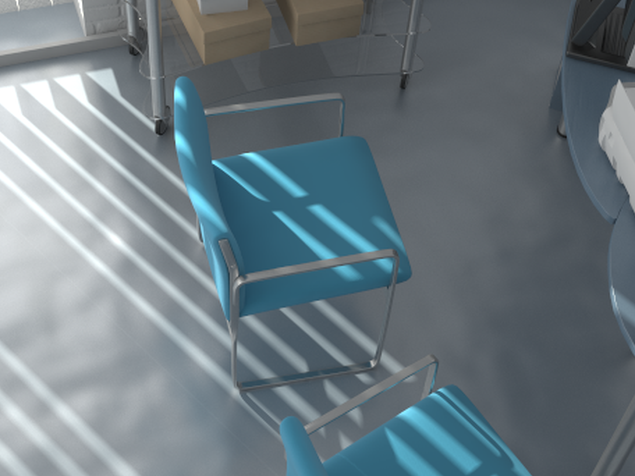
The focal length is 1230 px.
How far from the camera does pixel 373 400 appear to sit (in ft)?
10.9

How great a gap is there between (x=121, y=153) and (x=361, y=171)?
866 mm

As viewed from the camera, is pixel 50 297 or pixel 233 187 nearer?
pixel 233 187

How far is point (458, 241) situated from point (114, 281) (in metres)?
1.00

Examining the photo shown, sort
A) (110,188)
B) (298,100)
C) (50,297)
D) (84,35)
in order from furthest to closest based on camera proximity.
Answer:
(84,35), (110,188), (50,297), (298,100)

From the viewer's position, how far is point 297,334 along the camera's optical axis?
11.3 feet

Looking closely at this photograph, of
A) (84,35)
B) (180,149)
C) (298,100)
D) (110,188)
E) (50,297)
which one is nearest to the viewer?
(180,149)

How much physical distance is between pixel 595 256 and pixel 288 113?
106 cm

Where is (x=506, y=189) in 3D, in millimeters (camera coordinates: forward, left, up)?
(3794, -585, 149)

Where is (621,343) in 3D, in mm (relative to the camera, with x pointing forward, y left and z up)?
(3487, -872, -303)

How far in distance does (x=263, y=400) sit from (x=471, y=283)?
710 millimetres

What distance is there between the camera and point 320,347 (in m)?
3.43

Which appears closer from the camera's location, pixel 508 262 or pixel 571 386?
pixel 571 386

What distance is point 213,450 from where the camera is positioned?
323 centimetres

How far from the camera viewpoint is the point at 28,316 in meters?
3.43

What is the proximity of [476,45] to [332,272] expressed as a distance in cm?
140

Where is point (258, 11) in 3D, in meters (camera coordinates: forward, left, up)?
(3.57, 0.17, 0.65)

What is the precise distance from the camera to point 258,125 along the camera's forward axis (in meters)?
3.88

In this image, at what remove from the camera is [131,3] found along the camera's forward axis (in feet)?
12.3

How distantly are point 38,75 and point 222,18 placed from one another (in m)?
0.73

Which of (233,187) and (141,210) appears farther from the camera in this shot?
(141,210)

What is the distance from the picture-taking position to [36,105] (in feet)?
12.7

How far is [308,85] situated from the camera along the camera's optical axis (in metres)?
4.00
